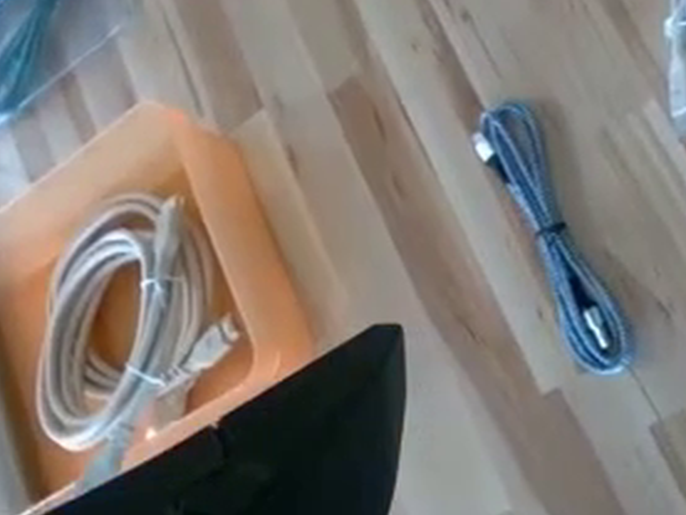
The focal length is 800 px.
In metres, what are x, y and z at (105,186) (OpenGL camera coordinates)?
(-0.153, 0.048, -0.581)

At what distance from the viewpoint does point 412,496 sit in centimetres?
47.2

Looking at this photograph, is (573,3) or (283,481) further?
(573,3)

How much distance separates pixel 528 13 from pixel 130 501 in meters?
0.438

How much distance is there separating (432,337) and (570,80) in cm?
16.9

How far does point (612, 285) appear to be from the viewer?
0.415 meters

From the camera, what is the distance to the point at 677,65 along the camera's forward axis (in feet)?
1.261

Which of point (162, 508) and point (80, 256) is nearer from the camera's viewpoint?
point (162, 508)

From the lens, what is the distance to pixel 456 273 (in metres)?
0.467

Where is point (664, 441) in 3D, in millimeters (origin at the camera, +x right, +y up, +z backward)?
(166, -97, -394)

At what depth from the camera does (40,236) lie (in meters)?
0.614

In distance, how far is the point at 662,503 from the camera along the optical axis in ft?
1.288

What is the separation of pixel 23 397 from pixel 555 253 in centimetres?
40.9

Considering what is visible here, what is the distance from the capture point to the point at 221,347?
521 millimetres

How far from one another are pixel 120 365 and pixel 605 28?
1.271ft

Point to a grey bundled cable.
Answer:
(553,246)

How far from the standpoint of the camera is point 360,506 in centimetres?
9.2

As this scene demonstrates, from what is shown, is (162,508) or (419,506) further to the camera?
(419,506)
